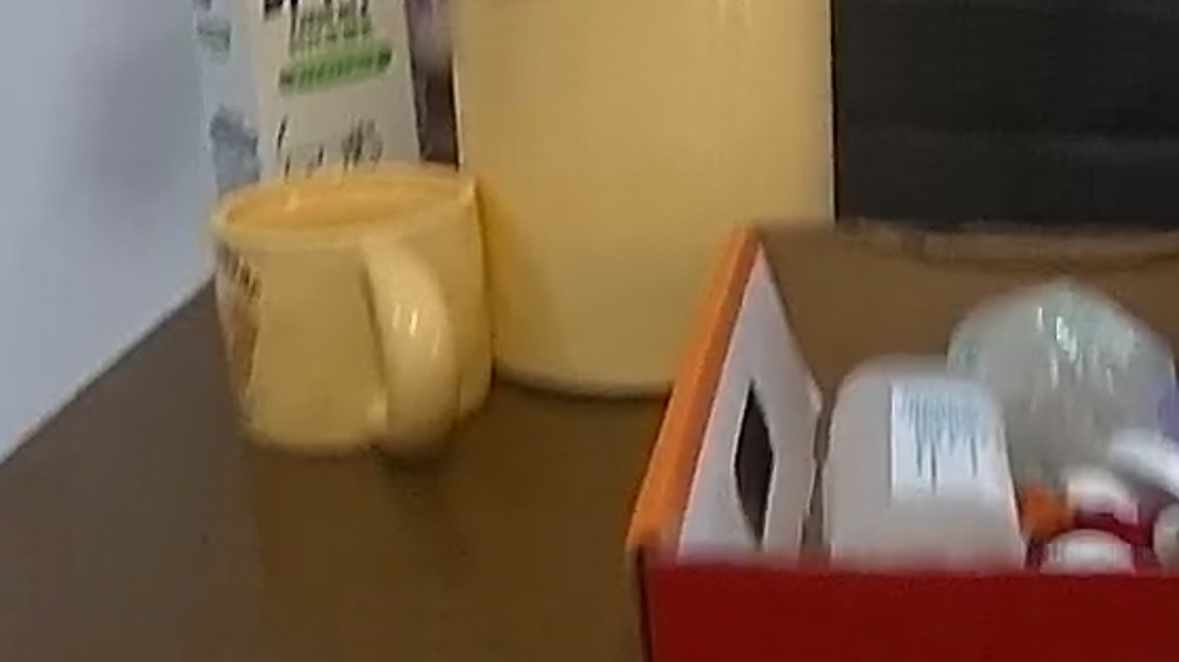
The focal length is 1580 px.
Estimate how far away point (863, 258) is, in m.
0.51
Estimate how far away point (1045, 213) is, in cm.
67.1
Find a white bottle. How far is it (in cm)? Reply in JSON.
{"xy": [918, 464], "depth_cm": 34.6}
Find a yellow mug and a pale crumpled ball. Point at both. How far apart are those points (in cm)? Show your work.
Yellow mug: at (349, 338), depth ~ 50.3 cm
Pale crumpled ball: at (1055, 359), depth ~ 41.7 cm
Difference in the image plane ~ 21.7 cm
Depth difference = 50.3 - 41.7 = 8.6 cm
Total distance = sqrt(difference in the image plane**2 + depth difference**2) = sqrt(21.7**2 + 8.6**2) = 23.3 cm
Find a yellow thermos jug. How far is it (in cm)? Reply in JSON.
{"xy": [644, 32], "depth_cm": 51.4}
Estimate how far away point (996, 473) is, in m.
0.35
